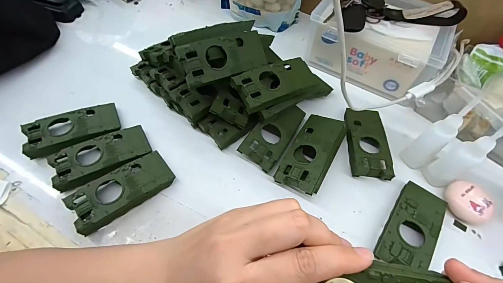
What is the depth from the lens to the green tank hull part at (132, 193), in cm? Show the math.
Edge pixels: (74, 225), (170, 169)
Real size across the view ≈ 12.2 cm
Size in the image = sqrt((170 - 74)^2 + (225 - 169)^2) = 111 px
Focal length ≈ 270 px
Depth = focal length * real size / size in the image = 270 * 12.2 / 111 = 29.7 cm
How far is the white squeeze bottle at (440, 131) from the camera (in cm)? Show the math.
Edge pixels: (403, 162), (481, 96)
Real size across the view ≈ 11.5 cm
Size in the image = sqrt((481 - 403)^2 + (162 - 96)^2) = 102 px
Depth = focal length * real size / size in the image = 270 * 11.5 / 102 = 30.4 cm
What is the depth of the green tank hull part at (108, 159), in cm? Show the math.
Edge pixels: (51, 178), (147, 139)
Real size across the view ≈ 12.1 cm
Size in the image = sqrt((147 - 51)^2 + (178 - 139)^2) = 104 px
Depth = focal length * real size / size in the image = 270 * 12.1 / 104 = 31.4 cm
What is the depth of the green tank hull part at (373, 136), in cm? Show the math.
Edge pixels: (362, 110), (373, 177)
Real size across the view ≈ 8.7 cm
Size in the image = sqrt((373 - 362)^2 + (177 - 110)^2) = 68 px
Depth = focal length * real size / size in the image = 270 * 8.7 / 68 = 34.5 cm
